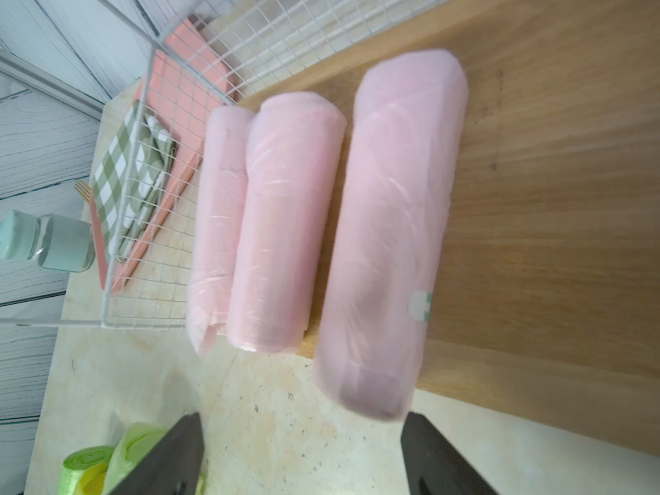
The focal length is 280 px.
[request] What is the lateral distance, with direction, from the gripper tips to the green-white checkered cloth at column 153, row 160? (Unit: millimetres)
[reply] 176 millimetres left
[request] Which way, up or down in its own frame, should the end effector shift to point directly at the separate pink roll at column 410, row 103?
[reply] Up
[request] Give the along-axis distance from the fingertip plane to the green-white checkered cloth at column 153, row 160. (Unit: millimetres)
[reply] Approx. 271 millimetres
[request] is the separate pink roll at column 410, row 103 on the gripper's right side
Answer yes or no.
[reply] Yes
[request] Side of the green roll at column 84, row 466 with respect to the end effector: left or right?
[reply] Left
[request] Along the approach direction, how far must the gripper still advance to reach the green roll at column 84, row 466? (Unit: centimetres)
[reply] Approx. 10 centimetres
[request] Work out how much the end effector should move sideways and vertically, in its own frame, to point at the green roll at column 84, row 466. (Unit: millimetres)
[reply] 220 millimetres left, 205 millimetres down
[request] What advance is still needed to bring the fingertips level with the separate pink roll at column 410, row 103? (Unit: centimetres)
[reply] Approx. 6 centimetres
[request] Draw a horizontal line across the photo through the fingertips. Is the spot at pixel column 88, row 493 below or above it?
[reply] Below
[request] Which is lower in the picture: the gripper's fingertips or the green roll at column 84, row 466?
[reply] The green roll at column 84, row 466
